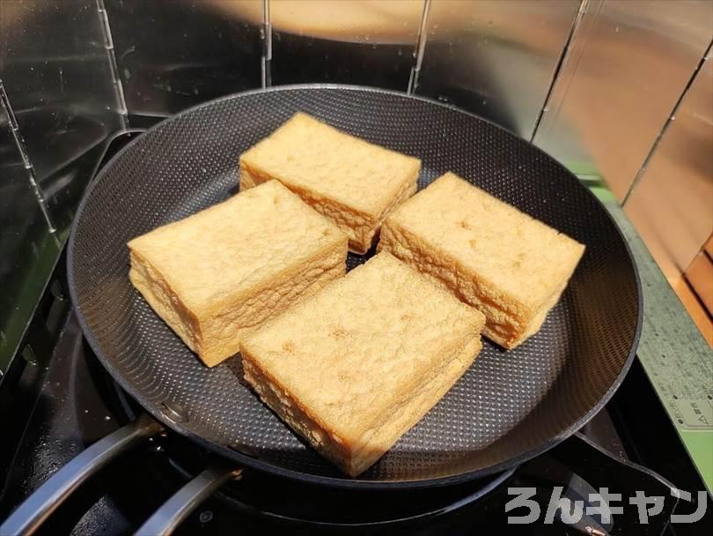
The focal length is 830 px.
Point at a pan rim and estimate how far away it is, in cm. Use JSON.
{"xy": [309, 476], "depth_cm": 31.7}
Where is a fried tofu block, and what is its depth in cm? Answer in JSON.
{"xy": [362, 359], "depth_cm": 35.8}
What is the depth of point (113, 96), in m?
0.50
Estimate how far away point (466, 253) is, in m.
0.40
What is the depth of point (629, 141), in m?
0.50
